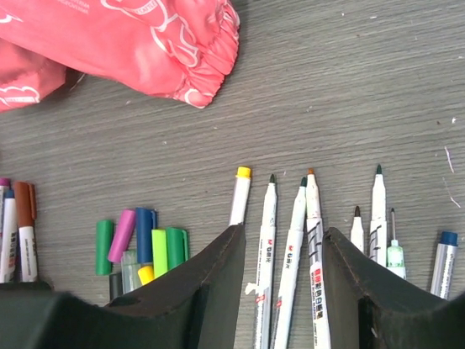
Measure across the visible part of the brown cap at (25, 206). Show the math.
Physical size ~ 3.9 cm
Opposite edges: (23, 182), (28, 226)
Size in pixels = sqrt((28 - 23)**2 + (226 - 182)**2) = 44 px
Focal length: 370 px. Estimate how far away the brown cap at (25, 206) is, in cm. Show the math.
Depth = focal length * physical size / size in pixels = 370 * 3.9 / 44 = 32.8 cm
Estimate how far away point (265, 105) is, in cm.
26.2
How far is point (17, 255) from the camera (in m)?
0.311
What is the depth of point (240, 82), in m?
0.271
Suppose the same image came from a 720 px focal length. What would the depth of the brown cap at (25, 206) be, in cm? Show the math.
Depth = focal length * physical size / size in pixels = 720 * 3.9 / 44 = 63.8 cm
